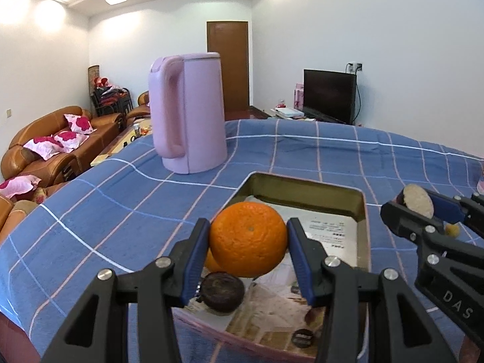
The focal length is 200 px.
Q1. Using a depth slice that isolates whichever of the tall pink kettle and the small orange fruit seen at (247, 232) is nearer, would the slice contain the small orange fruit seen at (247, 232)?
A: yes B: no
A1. A

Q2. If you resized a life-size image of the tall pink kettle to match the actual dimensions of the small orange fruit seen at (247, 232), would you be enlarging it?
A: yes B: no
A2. B

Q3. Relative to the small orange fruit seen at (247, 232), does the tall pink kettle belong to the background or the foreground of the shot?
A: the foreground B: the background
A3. B

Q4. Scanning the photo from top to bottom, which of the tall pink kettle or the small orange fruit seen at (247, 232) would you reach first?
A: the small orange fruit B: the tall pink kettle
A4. B

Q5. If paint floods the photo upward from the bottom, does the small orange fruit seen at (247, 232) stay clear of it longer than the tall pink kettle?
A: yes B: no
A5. B

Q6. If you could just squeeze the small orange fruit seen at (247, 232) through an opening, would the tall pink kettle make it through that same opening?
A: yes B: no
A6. B

